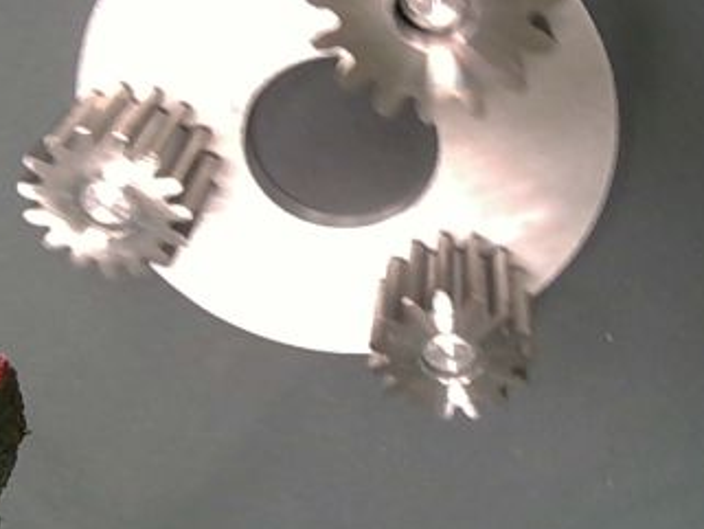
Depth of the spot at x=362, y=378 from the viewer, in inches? 10.4 inches
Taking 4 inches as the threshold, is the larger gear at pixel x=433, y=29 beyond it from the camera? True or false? true
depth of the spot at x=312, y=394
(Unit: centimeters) 27.0 centimeters
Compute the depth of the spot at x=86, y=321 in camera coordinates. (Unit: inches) 10.2 inches
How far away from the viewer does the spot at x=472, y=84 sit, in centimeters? 16.2 centimeters
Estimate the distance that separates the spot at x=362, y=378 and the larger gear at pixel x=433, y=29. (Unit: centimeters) 13.2 centimeters
